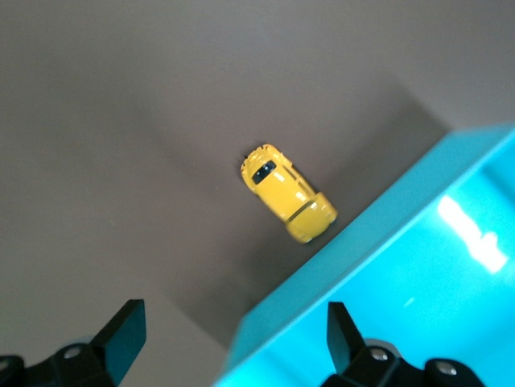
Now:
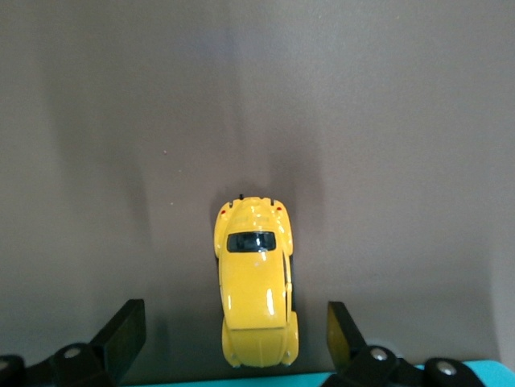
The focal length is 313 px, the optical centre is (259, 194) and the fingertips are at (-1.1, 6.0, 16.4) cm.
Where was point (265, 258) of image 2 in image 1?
[275, 174]
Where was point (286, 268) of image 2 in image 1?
[291, 171]
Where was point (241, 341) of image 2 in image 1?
[299, 223]
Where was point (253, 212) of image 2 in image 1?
[255, 158]
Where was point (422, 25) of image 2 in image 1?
out of view
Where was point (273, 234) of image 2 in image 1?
[271, 160]
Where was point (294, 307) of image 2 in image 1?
[318, 189]
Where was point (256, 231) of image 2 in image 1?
[263, 165]
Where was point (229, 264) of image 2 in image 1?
[262, 190]
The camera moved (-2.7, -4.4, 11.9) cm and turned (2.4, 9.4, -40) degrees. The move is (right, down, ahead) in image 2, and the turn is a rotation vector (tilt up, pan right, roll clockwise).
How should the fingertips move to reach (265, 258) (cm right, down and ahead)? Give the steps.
Match in image 1: (275, 174)
Lens distortion: small
With the camera's turn undone = (275, 174) rotated by (-2.4, -9.4, 40) degrees = (232, 184)
Parallax in y = 184 - 258 = -74 px
Pixels from centre = 184 - 194 = -10 px
Depth = (focal length * move down - pixels from centre * move ahead) / parallax = (313 * (-4.4) - (-10) * 11.9) / (-74) = (-1377.2 - (-119)) / (-74) = -1258.2 / (-74) = 17.0 cm
Right of the camera = (x - centre x) * depth / focal length = (265 - 259) * 17.0 / 313 = 0.3 cm
Down from the camera = (y - centre y) * depth / focal length = (258 - 194) * 17.0 / 313 = 3.5 cm
Offset = (right, down, depth) - fingertips = (0.3, 3.5, 17.0) - (-1.1, 6.0, 16.4) = (1.4, -2.5, 0.6) cm
Between the fingers? no
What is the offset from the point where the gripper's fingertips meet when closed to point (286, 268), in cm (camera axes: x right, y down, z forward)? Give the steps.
Match in image 1: (291, 171)
Lens distortion: small
With the camera's turn undone = (291, 171) rotated by (-2.4, -9.4, 40) degrees = (246, 192)
Parallax in y = 192 - 268 = -76 px
Pixels from centre = 192 - 194 = -2 px
Depth = (focal length * move down - pixels from centre * move ahead) / parallax = (313 * (-4.4) - (-2) * 11.9) / (-76) = (-1377.2 - (-23.8)) / (-76) = -1353.4 / (-76) = 17.8 cm
Right of the camera = (x - centre x) * depth / focal length = (286 - 259) * 17.8 / 313 = 1.5 cm
Down from the camera = (y - centre y) * depth / focal length = (268 - 194) * 17.8 / 313 = 4.2 cm
Offset = (right, down, depth) - fingertips = (1.5, 4.2, 17.8) - (-1.1, 6.0, 16.4) = (2.6, -1.8, 1.4) cm
Between the fingers? no
